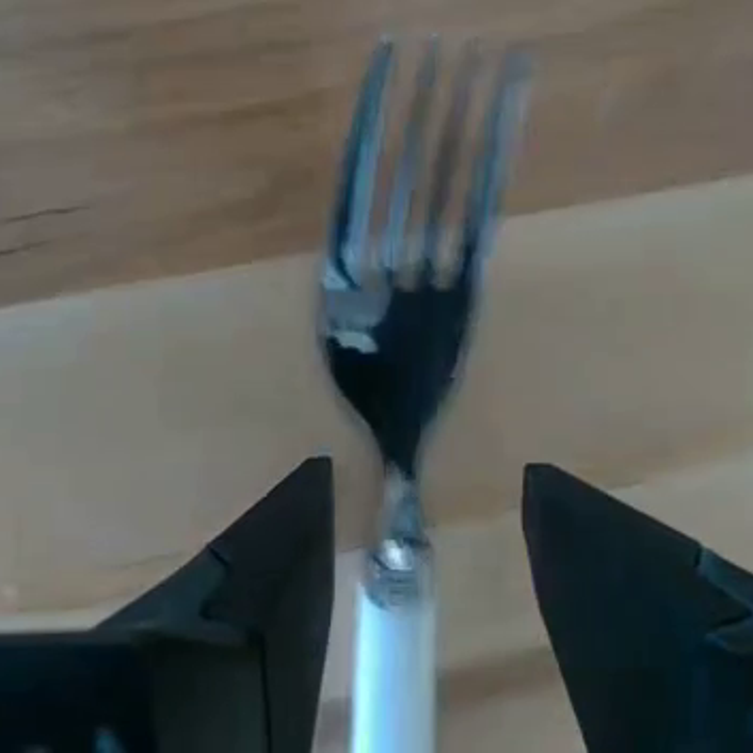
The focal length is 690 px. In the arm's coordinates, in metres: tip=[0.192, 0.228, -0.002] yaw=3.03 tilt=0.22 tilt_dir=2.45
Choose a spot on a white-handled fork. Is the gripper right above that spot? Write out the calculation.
White-handled fork: at (402, 412)
Spot straight below the gripper: (440, 468)
Offset right in the image ~ -0.008 m
Offset up in the image ~ 0.013 m
Image right, in the arm's axes = (cos(yaw), sin(yaw)) = (cos(3.03), sin(3.03)) = (-0.994, 0.111)
Image up, in the arm's axes = (-sin(yaw), cos(yaw)) = (-0.111, -0.994)
Move = offset right * image right + offset up * image up = -0.008 * (-0.994, 0.111) + 0.013 * (-0.111, -0.994) = (0.007, -0.014) m
Goal = tip + move = (0.192, 0.228) + (0.007, -0.014) = (0.199, 0.214) m
Length of the move = sqrt(0.007**2 + (-0.014)**2) = 0.016 m
Lined up (within 0.02 m)? 0.016 < 0.02, so yes
